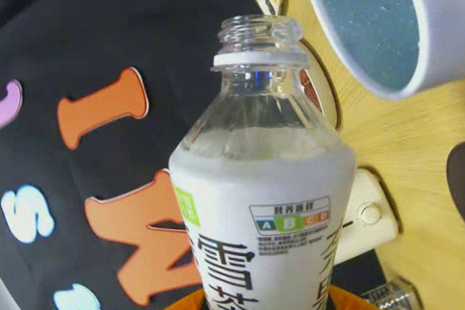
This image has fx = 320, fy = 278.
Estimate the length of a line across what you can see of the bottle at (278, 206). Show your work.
Real size ~ 4.9 cm
Edges: (187, 229), (349, 189)
Apparent size = sqrt((349 - 187)**2 + (229 - 189)**2) = 167 px
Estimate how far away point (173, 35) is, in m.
0.761
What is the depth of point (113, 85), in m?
0.771
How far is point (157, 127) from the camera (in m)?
0.748
